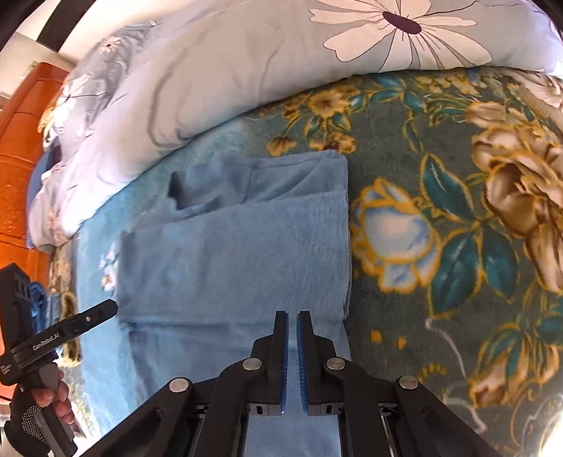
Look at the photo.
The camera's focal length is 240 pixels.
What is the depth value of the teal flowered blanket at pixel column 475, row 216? It's about 13.4 cm away.
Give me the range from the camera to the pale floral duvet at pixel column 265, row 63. I'd say 20.9 cm.
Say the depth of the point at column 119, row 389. It's roughly 26.0 cm from the lens.
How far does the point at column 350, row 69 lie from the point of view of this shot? I'd estimate 18.9 cm.
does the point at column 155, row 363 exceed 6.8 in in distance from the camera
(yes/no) yes
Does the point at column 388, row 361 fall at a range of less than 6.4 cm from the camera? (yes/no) no
